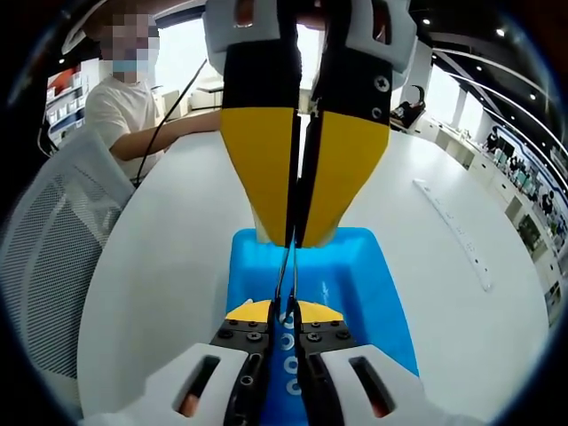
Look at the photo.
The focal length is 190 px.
Q: What is the direct line distance between the spot at (208,287) and the container located at (377,287)? (in cm)
A: 15
Q: i need the depth for the spot at (208,287)
(in cm)
A: 16
Q: Which of these two is further from the camera: the container located at (377,287), the spot at (357,255)?
A: spot at (357,255)
Q: Tell me how far into the scene the spot at (377,333) sits, measured from the camera. (in cm)
A: 12
Q: I need to know: is the spot at (185,104) over 590 cm from the camera? (Y/N)
A: N
